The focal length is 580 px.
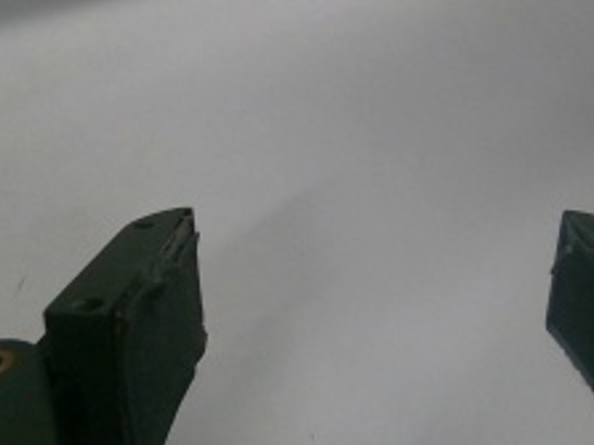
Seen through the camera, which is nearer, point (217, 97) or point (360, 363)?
point (360, 363)

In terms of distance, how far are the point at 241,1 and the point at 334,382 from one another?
144mm

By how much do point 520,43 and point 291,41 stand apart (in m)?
0.121

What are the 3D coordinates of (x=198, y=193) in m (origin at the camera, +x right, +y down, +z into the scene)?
(-0.029, -0.008, 0.176)

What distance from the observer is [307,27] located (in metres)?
0.227

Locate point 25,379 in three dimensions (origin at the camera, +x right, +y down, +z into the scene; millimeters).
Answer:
(-32, 19, 70)

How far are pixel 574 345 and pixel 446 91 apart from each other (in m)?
0.162

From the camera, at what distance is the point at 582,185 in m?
0.239

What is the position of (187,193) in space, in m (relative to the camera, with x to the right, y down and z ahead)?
(-0.032, -0.008, 0.175)

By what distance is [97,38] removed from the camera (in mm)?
191

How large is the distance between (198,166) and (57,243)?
0.047 meters

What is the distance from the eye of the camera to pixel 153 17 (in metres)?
0.203

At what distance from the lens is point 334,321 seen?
169 mm

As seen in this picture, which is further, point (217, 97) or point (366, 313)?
point (217, 97)

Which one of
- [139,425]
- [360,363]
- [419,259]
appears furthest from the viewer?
[419,259]

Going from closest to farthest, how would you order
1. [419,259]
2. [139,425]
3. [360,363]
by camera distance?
1. [139,425]
2. [360,363]
3. [419,259]

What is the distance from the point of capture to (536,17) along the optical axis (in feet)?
0.947

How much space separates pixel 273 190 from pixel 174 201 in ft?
0.102

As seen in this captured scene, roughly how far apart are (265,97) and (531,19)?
164 millimetres

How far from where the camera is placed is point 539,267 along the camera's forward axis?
8.15 inches

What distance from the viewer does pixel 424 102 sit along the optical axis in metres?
0.230

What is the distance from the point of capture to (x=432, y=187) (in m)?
0.209

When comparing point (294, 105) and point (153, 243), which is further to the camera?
point (294, 105)
